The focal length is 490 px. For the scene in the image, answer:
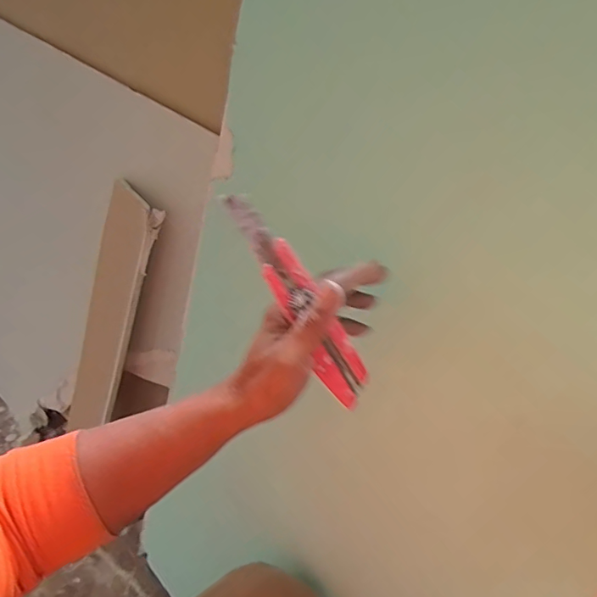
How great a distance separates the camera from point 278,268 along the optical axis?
364mm

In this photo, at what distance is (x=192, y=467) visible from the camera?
39.8 cm

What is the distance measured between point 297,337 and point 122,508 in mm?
195

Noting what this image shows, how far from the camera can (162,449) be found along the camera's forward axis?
0.37 metres

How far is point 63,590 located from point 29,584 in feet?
1.99

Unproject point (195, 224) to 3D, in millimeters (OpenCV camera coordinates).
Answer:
(-141, -101, 670)

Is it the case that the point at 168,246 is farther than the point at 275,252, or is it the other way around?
the point at 168,246

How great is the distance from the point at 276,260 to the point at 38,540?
0.27 meters

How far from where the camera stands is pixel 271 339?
1.200 feet

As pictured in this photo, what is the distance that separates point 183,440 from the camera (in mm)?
374

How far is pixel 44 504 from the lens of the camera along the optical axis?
0.36 m

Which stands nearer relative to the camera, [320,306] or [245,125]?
[320,306]

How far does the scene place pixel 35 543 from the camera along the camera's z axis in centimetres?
36.5

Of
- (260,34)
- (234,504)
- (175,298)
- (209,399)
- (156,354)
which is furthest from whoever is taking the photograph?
(234,504)

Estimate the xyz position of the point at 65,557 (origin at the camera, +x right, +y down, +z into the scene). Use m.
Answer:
(-0.186, 0.207, 0.391)

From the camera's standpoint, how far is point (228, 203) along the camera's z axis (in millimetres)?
356

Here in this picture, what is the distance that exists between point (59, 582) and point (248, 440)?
41.5 cm

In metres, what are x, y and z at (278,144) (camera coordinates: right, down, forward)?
(-0.026, -0.202, 0.644)

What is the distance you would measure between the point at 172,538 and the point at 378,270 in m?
0.74

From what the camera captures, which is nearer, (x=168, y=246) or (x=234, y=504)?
(x=168, y=246)

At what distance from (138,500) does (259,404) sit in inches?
4.96

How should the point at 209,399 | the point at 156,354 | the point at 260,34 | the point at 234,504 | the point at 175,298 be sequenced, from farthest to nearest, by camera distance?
the point at 234,504 > the point at 156,354 > the point at 175,298 > the point at 260,34 > the point at 209,399

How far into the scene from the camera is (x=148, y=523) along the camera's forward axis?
2.983 feet
